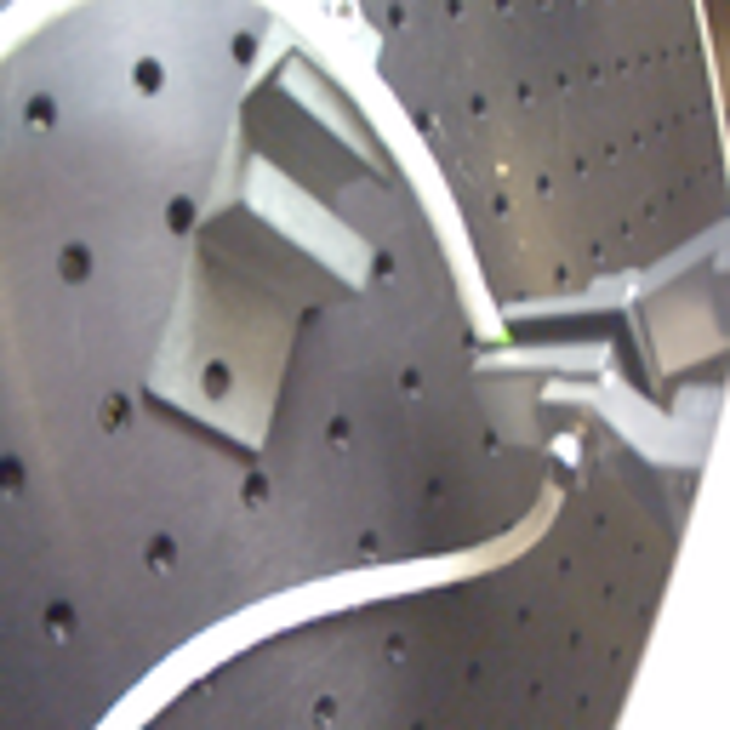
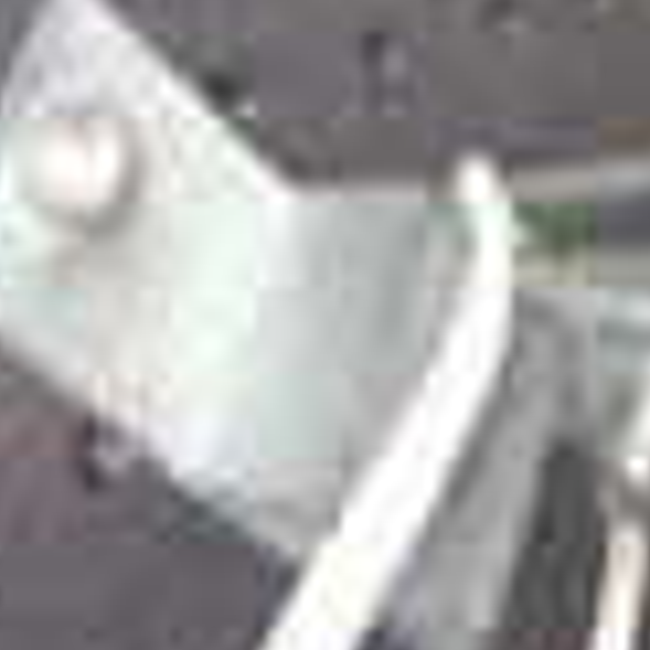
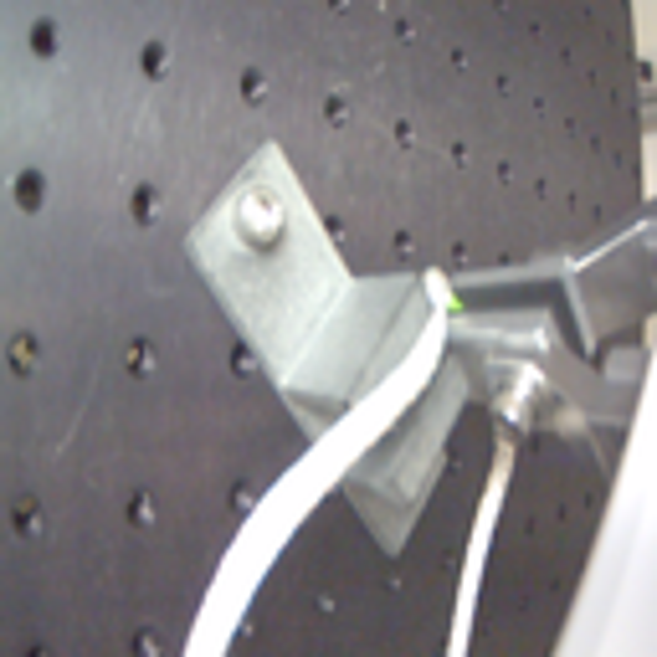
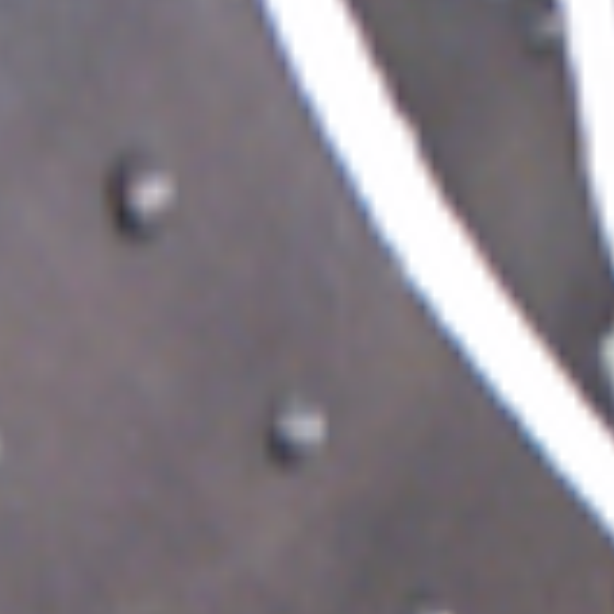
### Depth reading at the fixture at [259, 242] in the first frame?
11.0 cm.

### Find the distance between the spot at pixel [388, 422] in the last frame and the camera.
12.5 cm.

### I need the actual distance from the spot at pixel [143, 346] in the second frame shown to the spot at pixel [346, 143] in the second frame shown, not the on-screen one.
3.5 cm.

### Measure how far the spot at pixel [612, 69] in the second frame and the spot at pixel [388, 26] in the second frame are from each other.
4.8 cm.

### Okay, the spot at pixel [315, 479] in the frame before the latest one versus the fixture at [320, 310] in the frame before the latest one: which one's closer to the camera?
The spot at pixel [315, 479] in the frame before the latest one.

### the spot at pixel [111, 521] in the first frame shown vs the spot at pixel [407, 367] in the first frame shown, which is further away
The spot at pixel [407, 367] in the first frame shown.

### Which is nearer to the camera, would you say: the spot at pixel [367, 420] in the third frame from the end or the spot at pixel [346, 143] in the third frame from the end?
The spot at pixel [367, 420] in the third frame from the end.

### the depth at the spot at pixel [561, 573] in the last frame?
13.9 cm.

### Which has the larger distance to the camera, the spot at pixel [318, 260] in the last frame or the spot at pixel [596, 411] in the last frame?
The spot at pixel [596, 411] in the last frame.

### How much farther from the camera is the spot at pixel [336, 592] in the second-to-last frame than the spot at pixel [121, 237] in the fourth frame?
2.1 cm.

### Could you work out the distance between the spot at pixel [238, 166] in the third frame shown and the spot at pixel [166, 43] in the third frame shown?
2.7 cm.

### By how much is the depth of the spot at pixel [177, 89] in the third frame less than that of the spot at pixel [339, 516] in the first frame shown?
3.4 cm.

